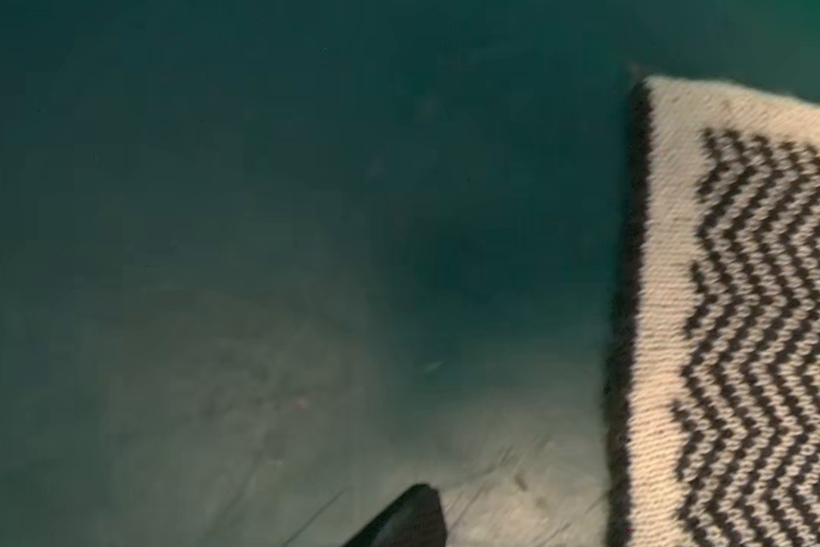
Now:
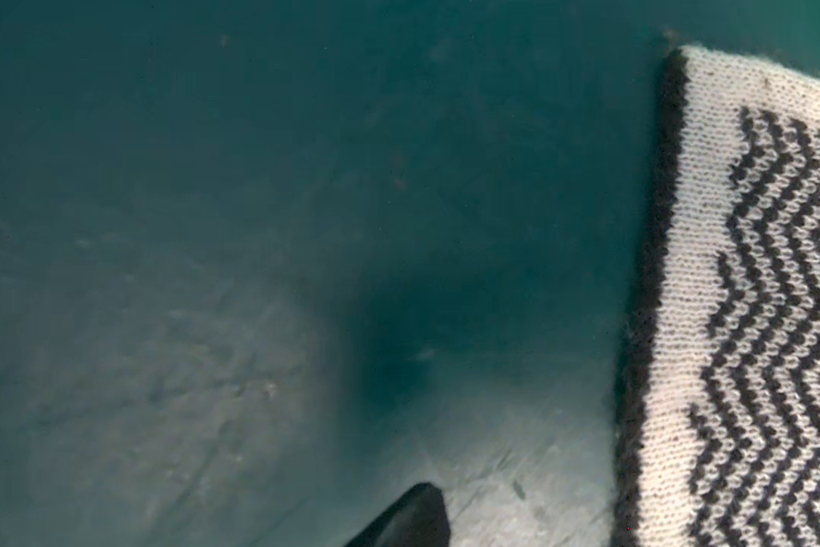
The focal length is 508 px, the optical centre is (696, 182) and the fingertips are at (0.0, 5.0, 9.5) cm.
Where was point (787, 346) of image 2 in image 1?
[761, 343]
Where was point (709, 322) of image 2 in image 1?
[686, 325]
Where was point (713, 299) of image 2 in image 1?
[689, 304]
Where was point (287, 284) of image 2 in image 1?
[311, 313]
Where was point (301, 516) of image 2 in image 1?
[334, 510]
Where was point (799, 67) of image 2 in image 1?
[759, 86]
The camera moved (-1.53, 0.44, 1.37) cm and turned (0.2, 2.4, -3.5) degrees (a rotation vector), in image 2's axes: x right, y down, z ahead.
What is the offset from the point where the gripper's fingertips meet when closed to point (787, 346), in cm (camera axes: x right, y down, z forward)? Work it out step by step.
Match in image 1: (761, 343)
Lens distortion: small
Corrected for the turn = (761, 343) rotated by (-0.2, -2.4, 3.5) degrees = (730, 347)
Shift in x = 730 - 787 = -57 px
Pixels from centre = 730 - 696 = 34 px
Depth = (focal length · move right - pixels from centre · move ahead) / shift = (508 · (-1.53) - 34 · 1.37) / (-57) = (-777.24 - 46.58) / (-57) = -823.82 / (-57) = 14.5 cm
Right of the camera ≈ 2.6 cm
Down from the camera ≈ 4.4 cm
Offset = (right, down, depth) - fingertips = (2.6, 4.4, 14.5) - (0.0, 5.0, 9.5) = (2.6, -0.6, 5.0) cm
Between the fingers? no
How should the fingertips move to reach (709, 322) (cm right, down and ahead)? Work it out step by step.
Match in image 1: (686, 325)
Lens distortion: small
Corrected for the turn = (686, 325) rotated by (-0.2, -2.4, 3.5) degrees = (656, 326)
Shift in x = 656 - 709 = -53 px
Pixels from centre = 656 - 696 = -40 px
Depth = (focal length · move right - pixels from centre · move ahead) / shift = (508 · (-1.53) - (-40) · 1.37) / (-53) = (-777.24 - (-54.8)) / (-53) = -722.44 / (-53) = 13.6 cm
Right of the camera ≈ 0.4 cm
Down from the camera ≈ 3.5 cm
Offset = (right, down, depth) - fingertips = (0.4, 3.5, 13.6) - (0.0, 5.0, 9.5) = (0.4, -1.5, 4.1) cm
Between the fingers? no
